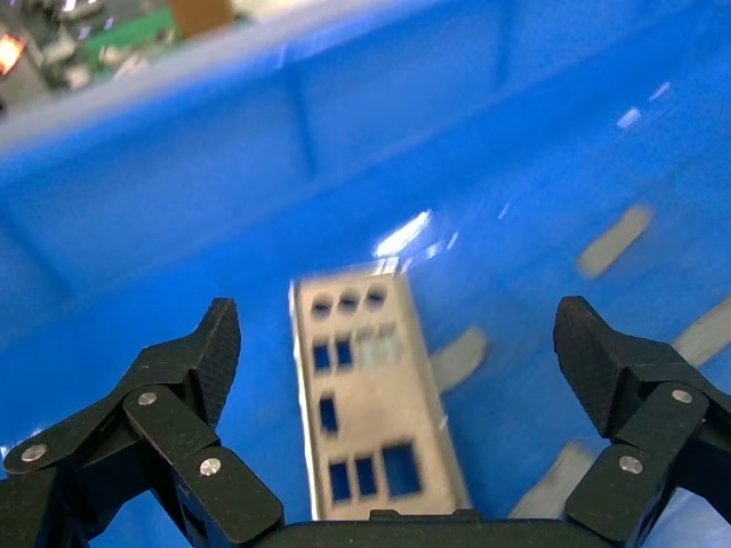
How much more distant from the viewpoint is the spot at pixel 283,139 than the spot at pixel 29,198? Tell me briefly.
Just about 4.6 cm.
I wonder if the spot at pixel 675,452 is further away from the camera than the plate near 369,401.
no
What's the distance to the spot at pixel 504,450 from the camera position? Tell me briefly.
Close to 16.9 cm.
